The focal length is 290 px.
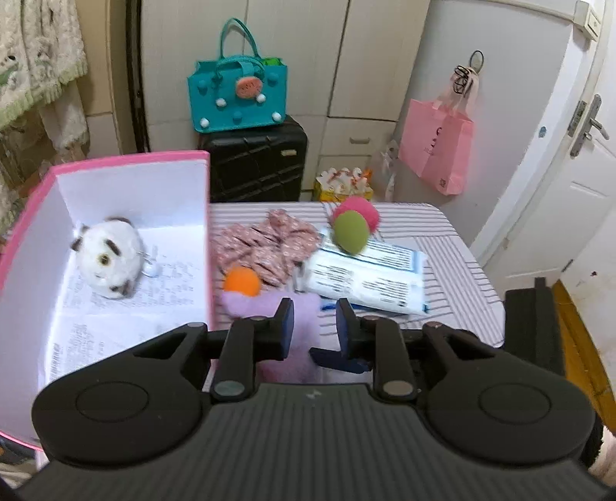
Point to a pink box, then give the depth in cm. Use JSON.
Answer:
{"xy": [127, 162], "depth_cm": 26.6}

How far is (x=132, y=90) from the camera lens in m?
0.60

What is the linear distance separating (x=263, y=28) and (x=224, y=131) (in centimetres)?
39.3

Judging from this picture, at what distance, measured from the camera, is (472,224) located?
853mm

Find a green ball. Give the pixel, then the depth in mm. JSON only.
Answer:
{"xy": [350, 233], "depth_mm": 317}

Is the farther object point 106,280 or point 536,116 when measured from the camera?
point 536,116

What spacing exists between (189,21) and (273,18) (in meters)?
0.28

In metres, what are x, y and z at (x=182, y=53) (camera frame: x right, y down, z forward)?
(-0.428, -0.610, 0.744)

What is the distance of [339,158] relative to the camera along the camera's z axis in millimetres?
1280

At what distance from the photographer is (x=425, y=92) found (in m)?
1.02

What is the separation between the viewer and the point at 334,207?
1.435 ft

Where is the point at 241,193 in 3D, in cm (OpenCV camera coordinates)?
(-23.8, -15.0, 95.8)

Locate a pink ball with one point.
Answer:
(364, 212)

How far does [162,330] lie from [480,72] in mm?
1054

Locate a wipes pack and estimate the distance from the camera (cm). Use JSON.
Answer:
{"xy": [370, 278], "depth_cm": 30.6}

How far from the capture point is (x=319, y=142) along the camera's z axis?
118.5cm

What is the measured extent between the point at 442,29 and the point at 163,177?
1155 millimetres

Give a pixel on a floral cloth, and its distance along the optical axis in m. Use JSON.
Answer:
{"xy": [270, 243], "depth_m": 0.322}

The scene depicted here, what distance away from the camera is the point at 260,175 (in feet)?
3.07

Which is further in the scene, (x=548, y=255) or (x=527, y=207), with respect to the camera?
(x=548, y=255)

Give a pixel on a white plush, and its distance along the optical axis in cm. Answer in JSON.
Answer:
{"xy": [110, 256], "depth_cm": 22.7}

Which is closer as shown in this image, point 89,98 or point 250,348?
point 250,348

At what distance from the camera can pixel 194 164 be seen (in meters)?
0.29
